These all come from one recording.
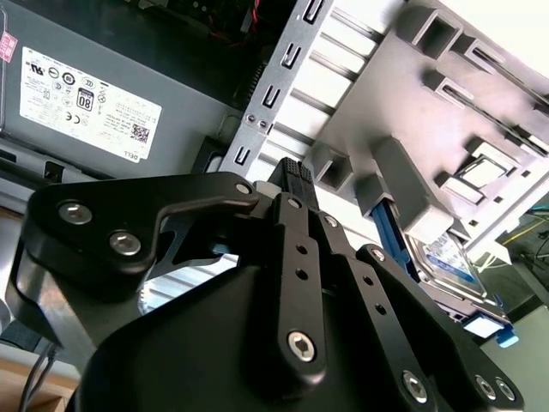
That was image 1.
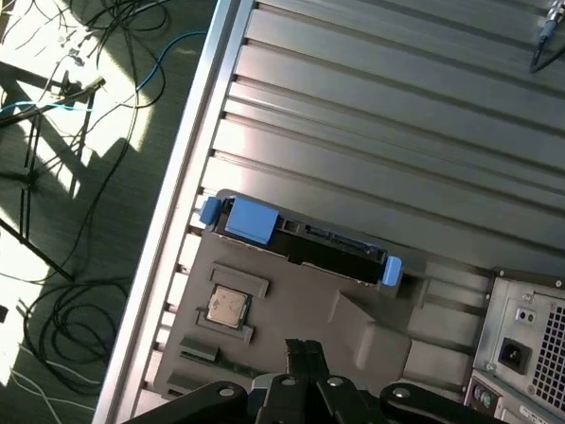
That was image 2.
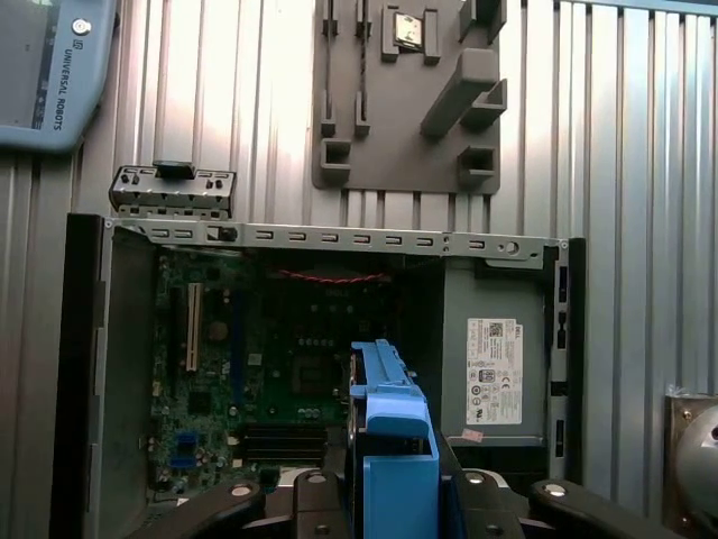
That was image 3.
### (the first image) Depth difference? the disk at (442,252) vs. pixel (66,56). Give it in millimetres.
145

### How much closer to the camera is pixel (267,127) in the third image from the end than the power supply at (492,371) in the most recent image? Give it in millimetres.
142

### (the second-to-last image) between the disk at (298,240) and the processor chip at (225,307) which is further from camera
processor chip

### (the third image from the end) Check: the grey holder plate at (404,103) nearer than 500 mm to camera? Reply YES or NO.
YES

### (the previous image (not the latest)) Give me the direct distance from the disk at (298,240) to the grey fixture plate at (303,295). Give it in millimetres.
160

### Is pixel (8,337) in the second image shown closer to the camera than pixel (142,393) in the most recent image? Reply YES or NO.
NO

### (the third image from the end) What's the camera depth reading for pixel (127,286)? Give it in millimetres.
69

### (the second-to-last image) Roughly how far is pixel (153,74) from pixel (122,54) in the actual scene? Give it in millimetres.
122

